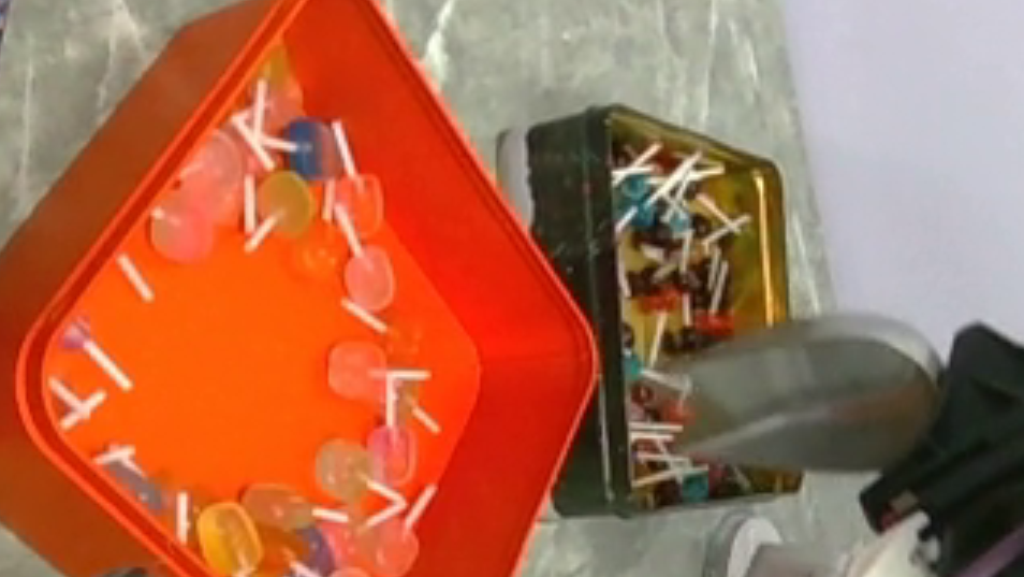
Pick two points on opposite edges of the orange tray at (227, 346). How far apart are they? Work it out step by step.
Actual size ≈ 19.4 cm
Edge pixels: (73, 164), (526, 537)
Apparent size = √((526 − 73)² + (537 − 164)²) = 587 px
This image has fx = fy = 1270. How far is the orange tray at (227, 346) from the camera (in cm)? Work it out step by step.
Distance = focal length × actual size ÷ apparent size = 1270 × 19.4 ÷ 587 = 42.0 cm
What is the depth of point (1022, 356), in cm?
52.1
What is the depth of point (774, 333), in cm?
57.2
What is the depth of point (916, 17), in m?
0.790
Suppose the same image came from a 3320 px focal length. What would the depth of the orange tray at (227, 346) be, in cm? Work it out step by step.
Distance = focal length × actual size ÷ apparent size = 3320 × 19.4 ÷ 587 = 109.7 cm
